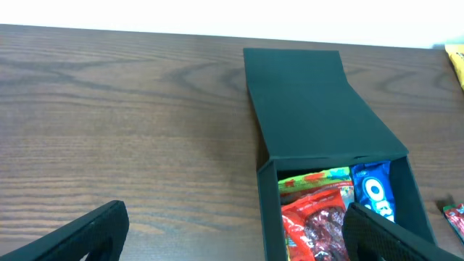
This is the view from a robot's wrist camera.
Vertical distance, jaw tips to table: 26.1 cm
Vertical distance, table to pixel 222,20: 1.9 cm
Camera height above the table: 36.2 cm
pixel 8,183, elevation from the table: 0.0 cm
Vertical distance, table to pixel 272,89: 1.7 cm
